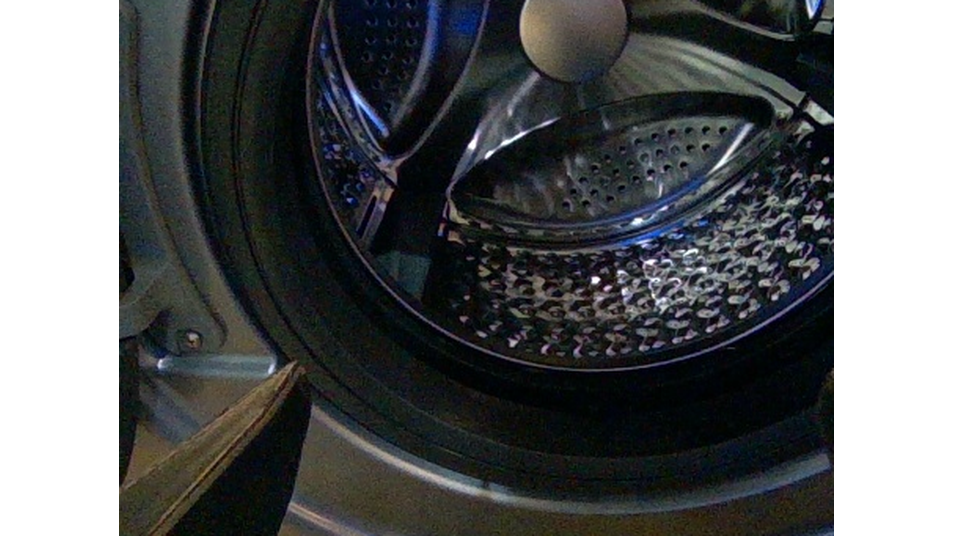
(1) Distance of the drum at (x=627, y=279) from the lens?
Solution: 64.8 cm.
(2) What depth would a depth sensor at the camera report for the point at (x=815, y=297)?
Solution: 36.6 cm.
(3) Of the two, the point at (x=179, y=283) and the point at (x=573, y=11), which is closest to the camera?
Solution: The point at (x=179, y=283).
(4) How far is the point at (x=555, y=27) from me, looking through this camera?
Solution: 62.5 cm.
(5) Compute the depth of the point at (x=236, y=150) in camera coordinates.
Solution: 24.3 cm.
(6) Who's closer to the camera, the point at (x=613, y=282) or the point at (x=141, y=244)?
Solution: The point at (x=141, y=244).
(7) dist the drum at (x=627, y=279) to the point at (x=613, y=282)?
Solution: 1.6 cm.
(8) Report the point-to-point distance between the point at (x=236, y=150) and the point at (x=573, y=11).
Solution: 46.7 cm.
